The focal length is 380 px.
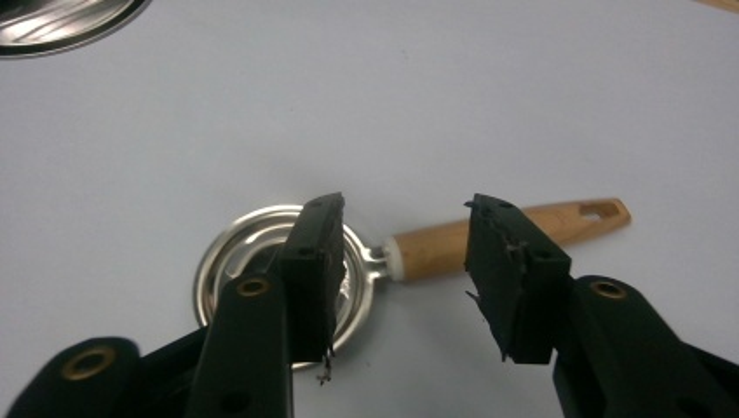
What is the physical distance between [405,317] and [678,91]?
0.234 metres

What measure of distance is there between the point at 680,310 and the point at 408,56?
7.95 inches

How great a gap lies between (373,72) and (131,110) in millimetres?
145

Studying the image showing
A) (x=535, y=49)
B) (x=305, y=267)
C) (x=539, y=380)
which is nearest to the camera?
(x=305, y=267)

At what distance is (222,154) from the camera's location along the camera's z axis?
205 mm

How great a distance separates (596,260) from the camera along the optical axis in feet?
0.603

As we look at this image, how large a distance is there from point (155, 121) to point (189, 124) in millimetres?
19

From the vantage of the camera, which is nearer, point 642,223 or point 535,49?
point 642,223

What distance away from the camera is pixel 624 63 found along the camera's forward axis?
252 mm

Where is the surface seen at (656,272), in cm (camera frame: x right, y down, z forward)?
(13.9, 3.1, 18.2)

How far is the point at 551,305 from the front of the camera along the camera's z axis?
0.074m

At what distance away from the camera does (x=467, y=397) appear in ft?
0.499

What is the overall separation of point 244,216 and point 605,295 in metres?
0.145

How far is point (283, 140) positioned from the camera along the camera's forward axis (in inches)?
8.29

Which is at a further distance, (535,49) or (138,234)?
(535,49)

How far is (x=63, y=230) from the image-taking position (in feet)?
0.590

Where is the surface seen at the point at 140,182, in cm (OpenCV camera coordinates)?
(-11.8, -1.4, 19.4)

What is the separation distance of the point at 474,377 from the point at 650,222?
12.6 cm

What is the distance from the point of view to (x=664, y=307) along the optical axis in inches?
6.85

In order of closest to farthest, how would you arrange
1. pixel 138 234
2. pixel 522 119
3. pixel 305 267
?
pixel 305 267 < pixel 138 234 < pixel 522 119

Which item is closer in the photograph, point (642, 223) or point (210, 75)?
point (642, 223)

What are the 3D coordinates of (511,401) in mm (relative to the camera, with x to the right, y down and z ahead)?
(58, 78, 152)

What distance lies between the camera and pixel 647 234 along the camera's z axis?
0.192m
